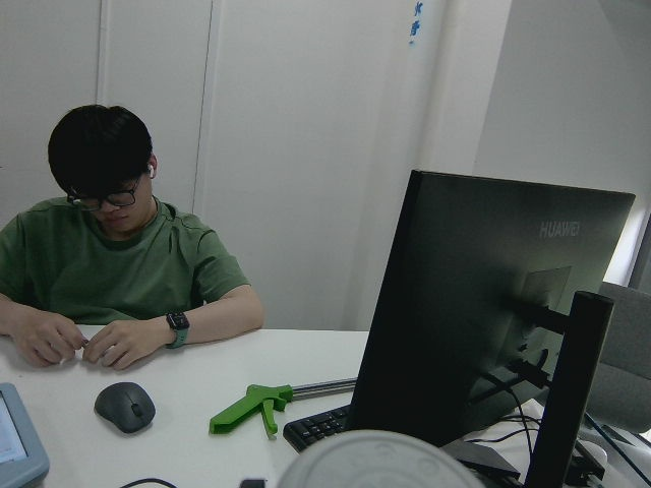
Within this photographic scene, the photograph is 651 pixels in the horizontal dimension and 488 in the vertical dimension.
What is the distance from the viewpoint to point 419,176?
0.376 meters

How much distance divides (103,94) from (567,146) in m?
1.874

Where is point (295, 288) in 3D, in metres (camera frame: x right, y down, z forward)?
(-0.160, 0.235, 2.415)

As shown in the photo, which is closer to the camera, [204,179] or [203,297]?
[203,297]

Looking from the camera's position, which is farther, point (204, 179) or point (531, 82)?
point (204, 179)

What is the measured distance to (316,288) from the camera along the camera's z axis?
244.6cm

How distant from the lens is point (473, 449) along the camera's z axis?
686 mm

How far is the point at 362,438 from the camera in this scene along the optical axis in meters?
0.195

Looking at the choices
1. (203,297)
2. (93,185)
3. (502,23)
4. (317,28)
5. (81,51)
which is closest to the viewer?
(93,185)

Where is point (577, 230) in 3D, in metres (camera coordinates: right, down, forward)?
(0.313, -0.015, 0.588)

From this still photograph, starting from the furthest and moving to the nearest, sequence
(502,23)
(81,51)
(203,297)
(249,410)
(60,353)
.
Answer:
(81,51), (502,23), (203,297), (60,353), (249,410)

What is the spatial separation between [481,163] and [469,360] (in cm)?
135.7

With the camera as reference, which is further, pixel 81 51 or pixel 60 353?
pixel 81 51

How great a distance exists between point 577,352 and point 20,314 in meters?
0.878

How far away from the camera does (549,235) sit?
538 millimetres

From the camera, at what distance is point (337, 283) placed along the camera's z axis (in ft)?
8.094

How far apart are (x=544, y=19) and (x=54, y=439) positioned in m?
1.856

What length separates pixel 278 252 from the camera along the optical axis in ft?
7.664

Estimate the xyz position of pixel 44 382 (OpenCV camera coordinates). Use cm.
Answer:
(-46.0, 22.9, 76.4)

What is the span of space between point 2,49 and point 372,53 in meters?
1.530

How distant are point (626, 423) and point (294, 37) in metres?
1.920

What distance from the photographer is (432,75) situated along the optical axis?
195.6 centimetres

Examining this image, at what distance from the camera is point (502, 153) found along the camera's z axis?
5.742 feet
